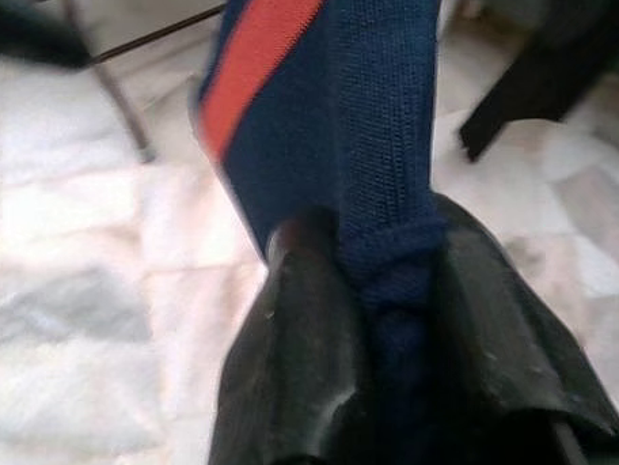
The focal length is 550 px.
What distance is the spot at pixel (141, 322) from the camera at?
It's 891 millimeters away.
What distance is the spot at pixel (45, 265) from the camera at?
It's 918 millimeters away.
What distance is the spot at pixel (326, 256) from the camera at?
It's 70 millimeters away.
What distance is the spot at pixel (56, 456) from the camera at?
It's 759 millimeters away.
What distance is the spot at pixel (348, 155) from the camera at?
It's 73 millimeters away.
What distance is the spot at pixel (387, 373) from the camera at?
It's 65 millimeters away.
